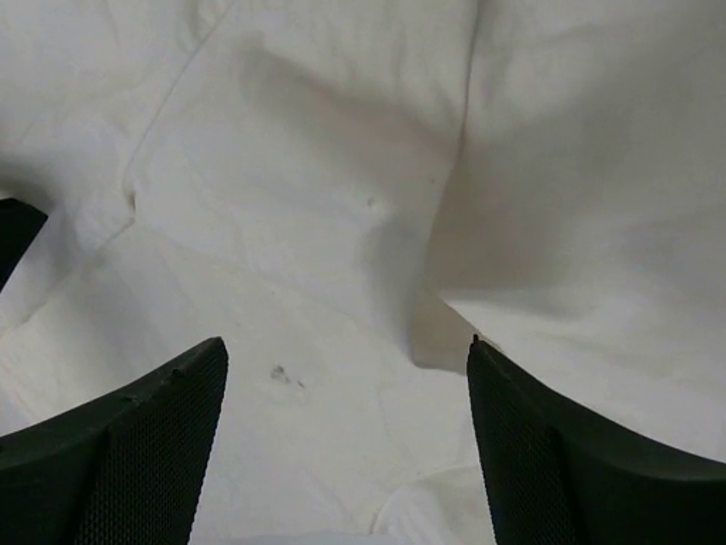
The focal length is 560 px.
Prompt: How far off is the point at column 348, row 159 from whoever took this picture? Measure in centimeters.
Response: ~20.5 centimeters

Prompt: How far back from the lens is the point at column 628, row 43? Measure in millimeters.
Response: ~149 millimeters

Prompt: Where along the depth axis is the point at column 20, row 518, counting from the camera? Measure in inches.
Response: ~2.4 inches

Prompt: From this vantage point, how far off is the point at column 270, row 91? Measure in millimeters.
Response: ~217 millimeters

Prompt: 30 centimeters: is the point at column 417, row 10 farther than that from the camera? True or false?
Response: false

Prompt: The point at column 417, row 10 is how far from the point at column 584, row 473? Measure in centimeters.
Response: ~15.1 centimeters

